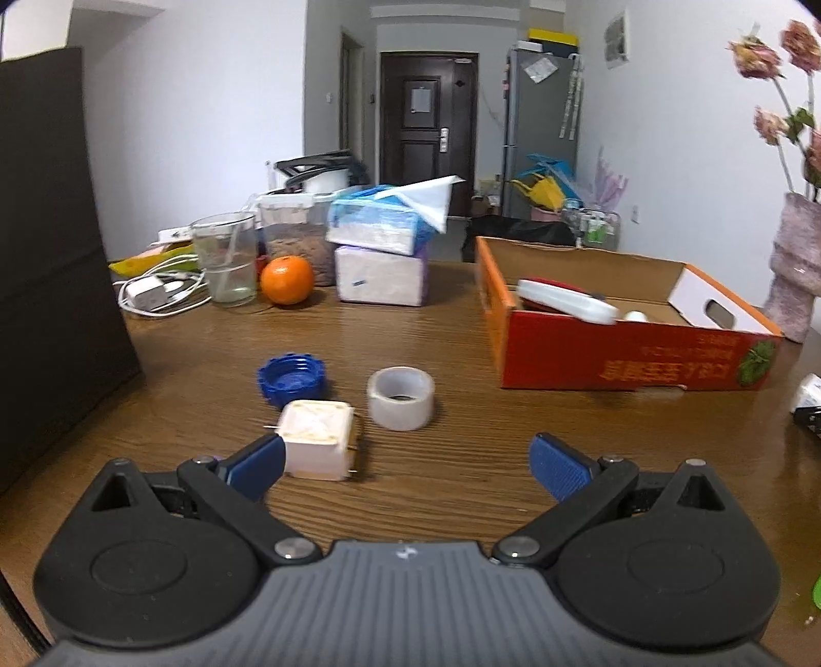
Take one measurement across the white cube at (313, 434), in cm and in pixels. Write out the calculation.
True size ≈ 4.9 cm
Opposite edges: (312, 479), (315, 400)
Apparent size = √((315 − 312)² + (479 − 400)²) = 79 px
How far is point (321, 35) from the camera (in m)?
2.215
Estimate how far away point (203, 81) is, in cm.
211.1
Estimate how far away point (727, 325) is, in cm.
35.7
